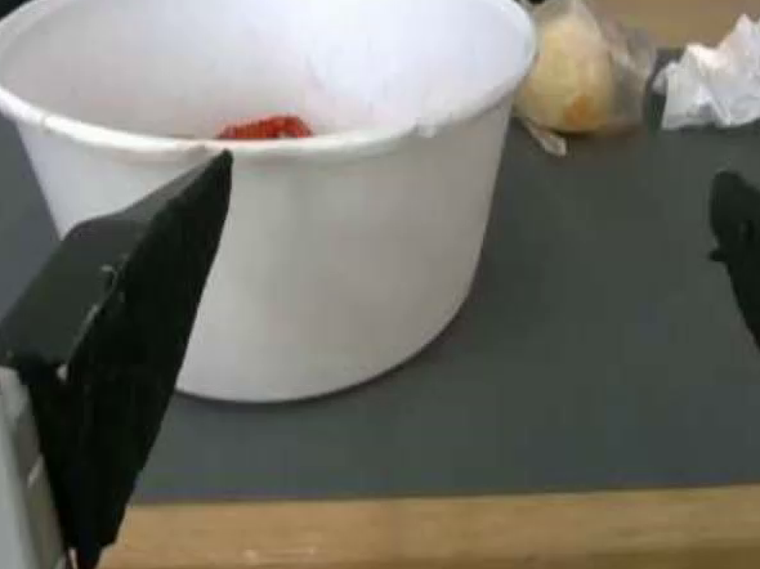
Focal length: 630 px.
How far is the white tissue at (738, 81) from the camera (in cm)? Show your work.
Real size: about 5.2 cm
Edges: (720, 45), (757, 118)
Size in pixels = sqrt((757 - 720)^2 + (118 - 45)^2) = 82 px
Depth = focal length * real size / size in pixels = 630 * 5.2 / 82 = 40.0 cm
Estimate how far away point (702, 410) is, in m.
0.242
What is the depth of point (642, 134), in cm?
42.4
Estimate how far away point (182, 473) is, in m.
0.219
